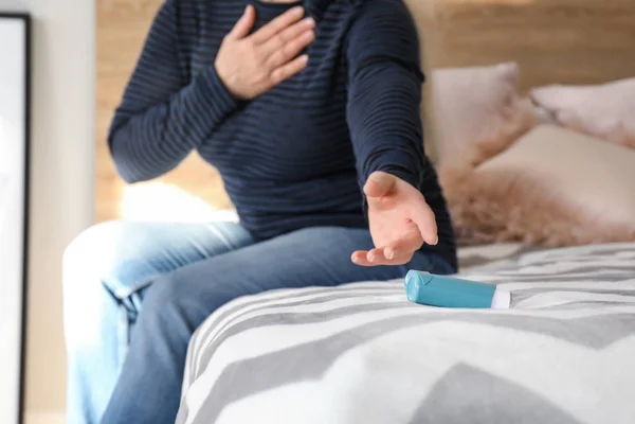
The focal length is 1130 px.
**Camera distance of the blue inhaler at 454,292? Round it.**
Approximately 102cm.

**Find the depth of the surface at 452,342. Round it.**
Maybe 85cm.

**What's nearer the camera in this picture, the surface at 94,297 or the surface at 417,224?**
The closer one is the surface at 417,224.

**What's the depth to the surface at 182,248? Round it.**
Roughly 147cm.

